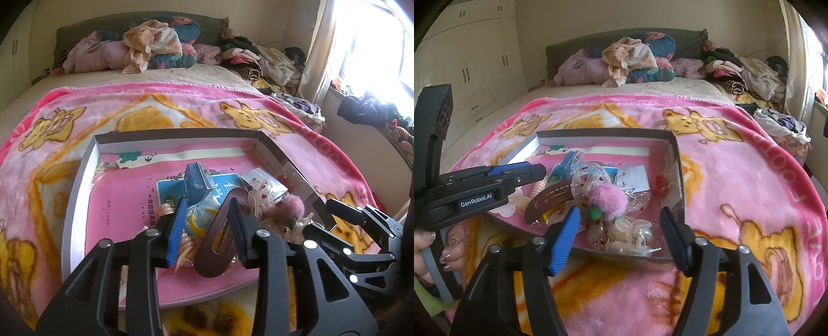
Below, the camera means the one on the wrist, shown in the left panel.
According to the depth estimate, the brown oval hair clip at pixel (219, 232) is 13.7 cm from the camera.
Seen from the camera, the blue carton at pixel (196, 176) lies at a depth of 18.0 cm.
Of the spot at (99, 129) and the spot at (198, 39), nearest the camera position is the spot at (99, 129).
